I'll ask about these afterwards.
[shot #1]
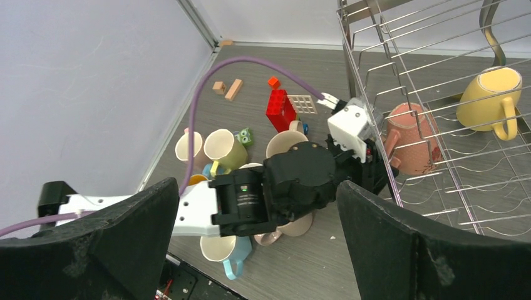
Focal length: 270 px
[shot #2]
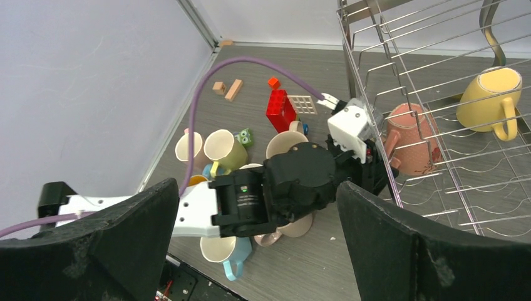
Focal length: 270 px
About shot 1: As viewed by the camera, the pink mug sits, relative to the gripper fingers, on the right.
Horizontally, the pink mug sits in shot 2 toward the right.
